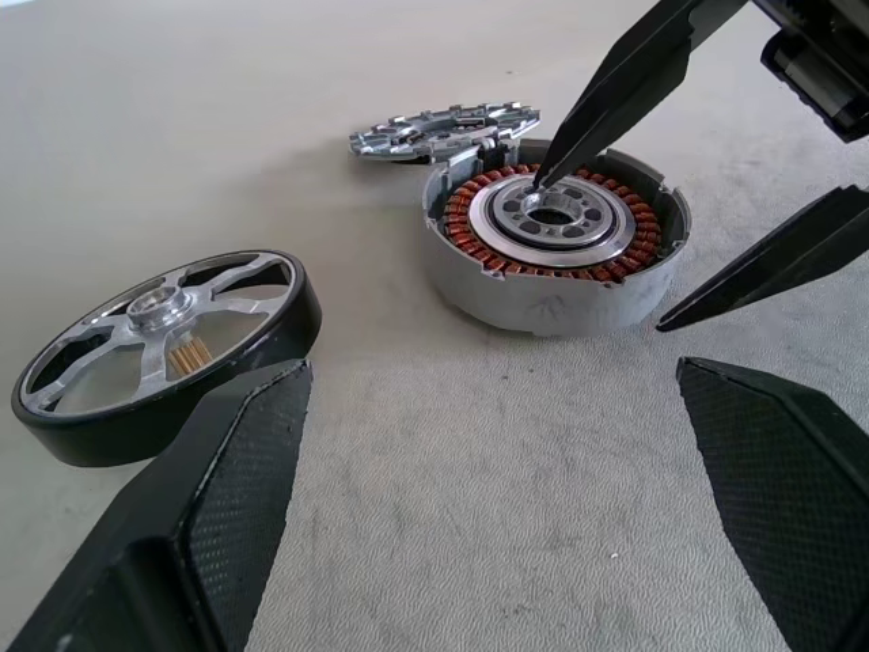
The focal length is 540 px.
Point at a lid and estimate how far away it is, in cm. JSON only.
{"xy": [432, 136], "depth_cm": 25.7}
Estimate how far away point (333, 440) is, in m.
0.15
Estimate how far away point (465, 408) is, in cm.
15.9
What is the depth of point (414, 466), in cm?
14.6
